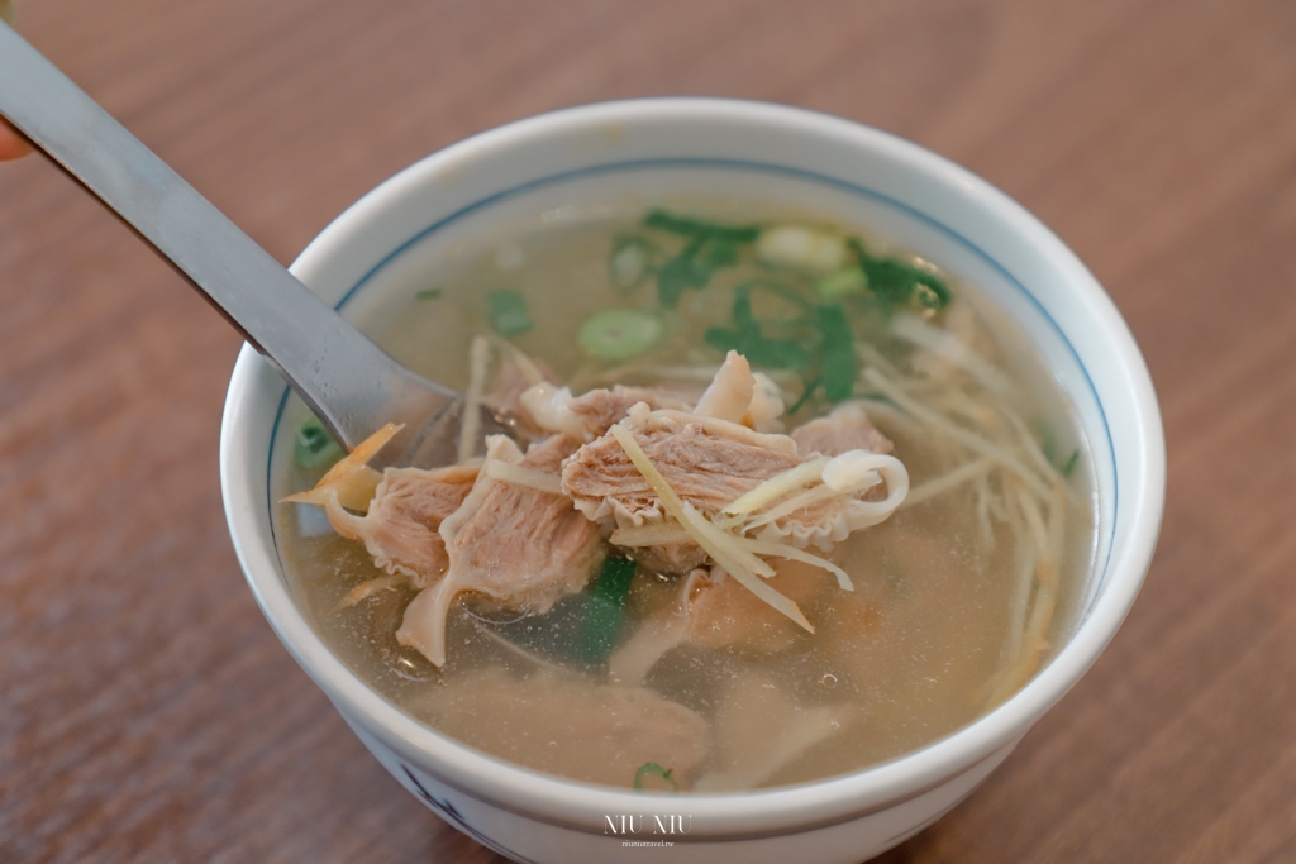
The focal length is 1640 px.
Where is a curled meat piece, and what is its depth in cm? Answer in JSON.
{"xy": [725, 486], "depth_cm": 20.8}
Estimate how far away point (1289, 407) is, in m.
0.256
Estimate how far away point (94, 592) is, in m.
0.240
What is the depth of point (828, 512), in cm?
21.0
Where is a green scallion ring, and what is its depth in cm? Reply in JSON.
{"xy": [619, 333], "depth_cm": 24.1}
